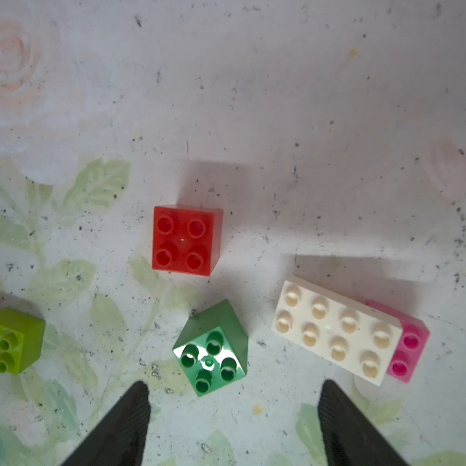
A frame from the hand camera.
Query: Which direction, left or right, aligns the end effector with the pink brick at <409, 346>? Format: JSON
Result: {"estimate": "right"}
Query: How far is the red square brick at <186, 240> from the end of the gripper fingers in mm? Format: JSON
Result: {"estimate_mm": 72}
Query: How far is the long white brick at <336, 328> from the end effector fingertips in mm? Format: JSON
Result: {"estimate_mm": 76}
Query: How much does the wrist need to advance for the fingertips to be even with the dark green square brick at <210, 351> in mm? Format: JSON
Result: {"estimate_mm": 42}
